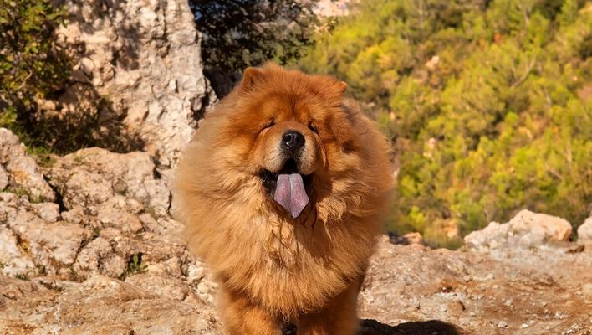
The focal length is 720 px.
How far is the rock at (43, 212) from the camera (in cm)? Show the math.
Edges: (31, 206), (59, 206)
Real size ~ 23.3 cm
Apparent size = 59 - 31 = 28 px
Distance from the camera = focal length * real size / apparent size = 720 * 23.3 / 28 = 599.1 cm
